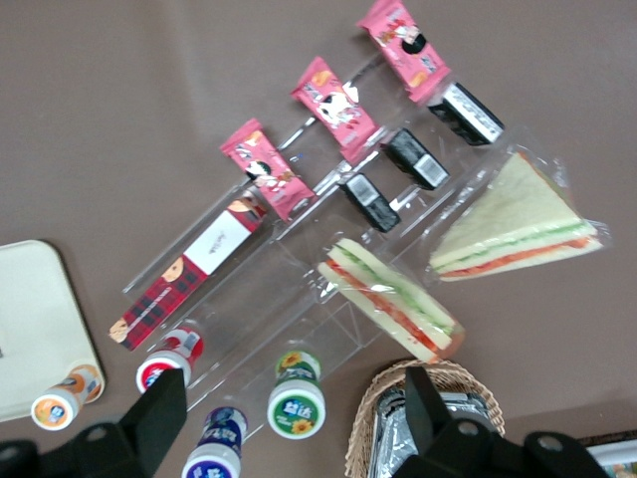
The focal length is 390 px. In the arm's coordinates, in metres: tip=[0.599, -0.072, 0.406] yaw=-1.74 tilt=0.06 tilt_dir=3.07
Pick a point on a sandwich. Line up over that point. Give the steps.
Sandwich: pixel (390, 299)
Where the gripper would land: (315, 224)
Gap right in the picture: about 0.072 m
Gap up in the picture: about -0.042 m
Picture right, in the arm's axes = (cos(yaw), sin(yaw)) = (cos(-1.74), sin(-1.74)) = (-0.168, -0.986)
Picture up, in the arm's axes = (-sin(yaw), cos(yaw)) = (0.986, -0.168)
Move = gap right * picture right + gap up * picture up = 0.072 * (-0.168, -0.986) + (-0.042) * (0.986, -0.168) = (-0.054, -0.064) m
Goal = tip + move = (0.599, -0.072) + (-0.054, -0.064) = (0.545, -0.136) m
Length of the move = sqrt((-0.054)^2 + (-0.064)^2) = 0.084 m
Already lined up (within 0.02 m)? 0.084 >= 0.02, so no
